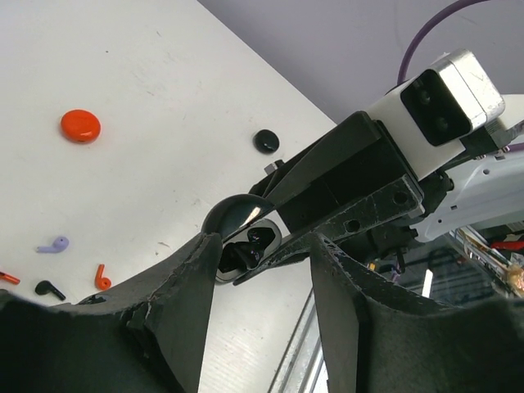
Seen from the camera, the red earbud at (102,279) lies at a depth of 385mm.
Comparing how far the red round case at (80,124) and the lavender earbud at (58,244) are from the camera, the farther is the red round case.
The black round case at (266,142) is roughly 49mm across.
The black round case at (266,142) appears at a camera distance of 599mm.
